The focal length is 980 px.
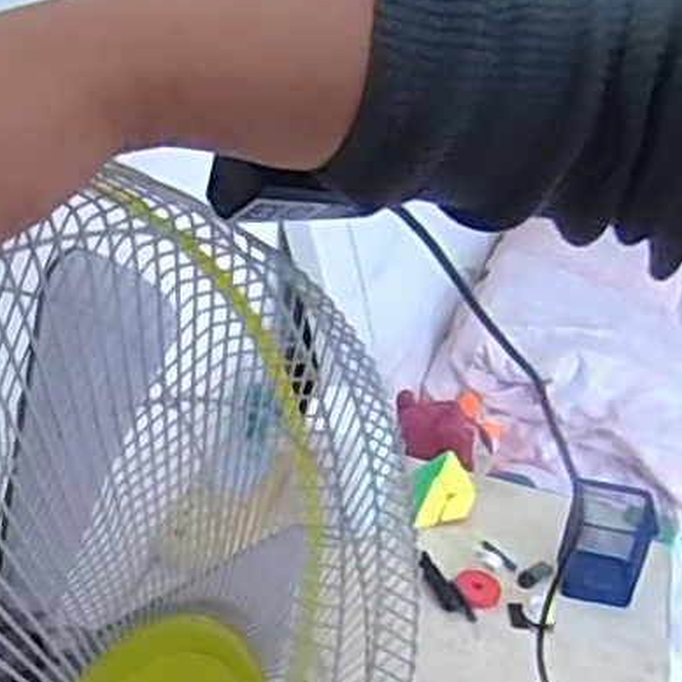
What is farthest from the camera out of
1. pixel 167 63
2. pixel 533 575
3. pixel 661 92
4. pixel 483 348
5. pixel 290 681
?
pixel 483 348

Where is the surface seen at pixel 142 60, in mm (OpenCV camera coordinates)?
(-59, -83, 285)

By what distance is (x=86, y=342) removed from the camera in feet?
1.377

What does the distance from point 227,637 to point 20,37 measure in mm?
225

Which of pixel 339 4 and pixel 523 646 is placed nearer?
pixel 339 4

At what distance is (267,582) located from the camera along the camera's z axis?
527 millimetres

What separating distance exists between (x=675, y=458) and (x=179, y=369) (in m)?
1.225

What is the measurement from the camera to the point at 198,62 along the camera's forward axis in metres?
0.296

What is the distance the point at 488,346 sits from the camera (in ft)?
5.182

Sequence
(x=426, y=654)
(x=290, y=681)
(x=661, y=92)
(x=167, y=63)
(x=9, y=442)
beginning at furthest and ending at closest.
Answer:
(x=426, y=654), (x=290, y=681), (x=9, y=442), (x=661, y=92), (x=167, y=63)

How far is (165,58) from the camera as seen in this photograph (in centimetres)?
29.0

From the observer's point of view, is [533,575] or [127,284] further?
[533,575]

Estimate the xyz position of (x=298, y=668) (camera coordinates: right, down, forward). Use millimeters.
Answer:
(-24, 181, 538)

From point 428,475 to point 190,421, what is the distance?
0.656 metres

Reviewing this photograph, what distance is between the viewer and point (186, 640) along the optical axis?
13.78 inches

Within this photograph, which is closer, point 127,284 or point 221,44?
point 221,44

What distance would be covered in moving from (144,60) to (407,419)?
95.6cm

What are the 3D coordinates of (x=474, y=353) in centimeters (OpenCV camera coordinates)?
(20.8, 1.9, 158.9)

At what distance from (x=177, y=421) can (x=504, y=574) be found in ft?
2.040

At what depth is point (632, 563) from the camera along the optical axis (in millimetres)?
1012

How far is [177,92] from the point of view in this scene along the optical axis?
0.297 m

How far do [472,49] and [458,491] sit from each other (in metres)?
0.797

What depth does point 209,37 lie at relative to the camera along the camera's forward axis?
298 millimetres
